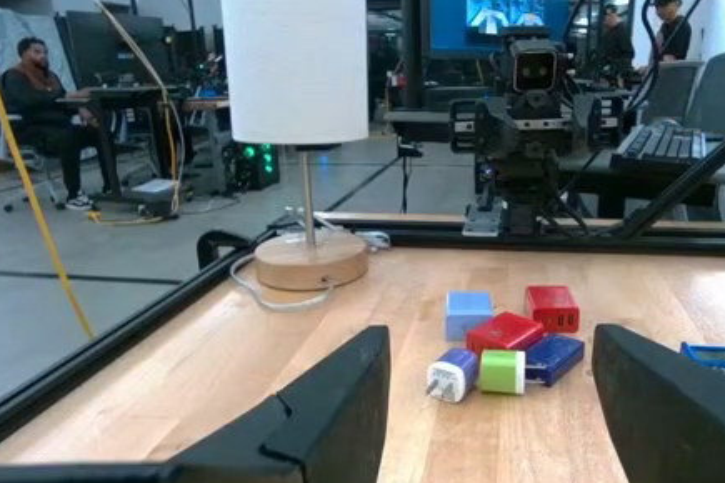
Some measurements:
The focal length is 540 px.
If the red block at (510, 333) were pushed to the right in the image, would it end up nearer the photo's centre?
no
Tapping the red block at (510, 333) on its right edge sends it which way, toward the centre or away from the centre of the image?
toward the centre
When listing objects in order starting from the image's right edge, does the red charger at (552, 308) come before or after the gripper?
before
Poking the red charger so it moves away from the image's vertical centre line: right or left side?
left
